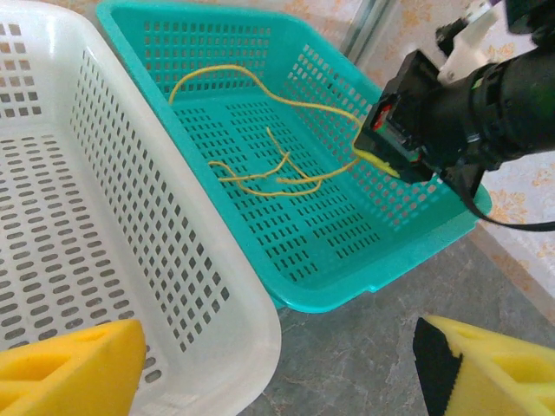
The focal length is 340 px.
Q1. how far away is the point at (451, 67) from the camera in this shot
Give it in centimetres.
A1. Maybe 24.3cm.

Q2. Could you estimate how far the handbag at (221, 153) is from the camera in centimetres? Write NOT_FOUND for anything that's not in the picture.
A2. NOT_FOUND

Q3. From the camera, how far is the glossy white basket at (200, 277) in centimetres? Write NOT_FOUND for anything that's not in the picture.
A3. I'd say 20.6cm.

